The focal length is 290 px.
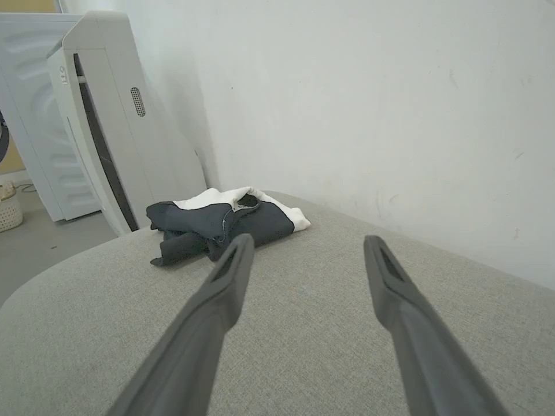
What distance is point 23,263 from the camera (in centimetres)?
122.3

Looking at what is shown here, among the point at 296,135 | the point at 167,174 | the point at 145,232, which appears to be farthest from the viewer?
the point at 167,174

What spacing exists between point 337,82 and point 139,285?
1.698 ft

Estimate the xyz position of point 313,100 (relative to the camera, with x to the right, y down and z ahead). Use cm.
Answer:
(8.3, -25.2, 66.2)

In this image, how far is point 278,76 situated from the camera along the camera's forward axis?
0.720 metres

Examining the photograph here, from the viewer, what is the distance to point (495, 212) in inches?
17.22

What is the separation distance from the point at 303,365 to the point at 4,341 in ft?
1.121

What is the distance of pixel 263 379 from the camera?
233 millimetres

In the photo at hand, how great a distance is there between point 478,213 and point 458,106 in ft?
0.613

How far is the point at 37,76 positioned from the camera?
122.2cm

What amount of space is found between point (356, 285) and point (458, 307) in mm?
107

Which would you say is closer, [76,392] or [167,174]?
[76,392]

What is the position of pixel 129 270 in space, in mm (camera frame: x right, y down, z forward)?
(-201, 85, 412)

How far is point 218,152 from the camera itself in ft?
3.602

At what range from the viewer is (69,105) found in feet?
2.883

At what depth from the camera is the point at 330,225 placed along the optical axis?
47.7 centimetres

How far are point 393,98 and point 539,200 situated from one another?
11.41 inches

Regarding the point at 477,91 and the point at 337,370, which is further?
the point at 477,91

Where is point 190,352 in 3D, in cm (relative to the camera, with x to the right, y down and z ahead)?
(-2.0, 3.3, 6.8)

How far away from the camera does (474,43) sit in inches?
15.02

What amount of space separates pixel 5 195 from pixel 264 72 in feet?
4.790

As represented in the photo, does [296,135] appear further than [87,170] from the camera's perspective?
No

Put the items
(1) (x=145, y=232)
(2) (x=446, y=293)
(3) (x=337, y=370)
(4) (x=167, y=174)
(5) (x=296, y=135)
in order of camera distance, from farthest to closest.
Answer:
(4) (x=167, y=174) > (5) (x=296, y=135) > (1) (x=145, y=232) > (2) (x=446, y=293) > (3) (x=337, y=370)
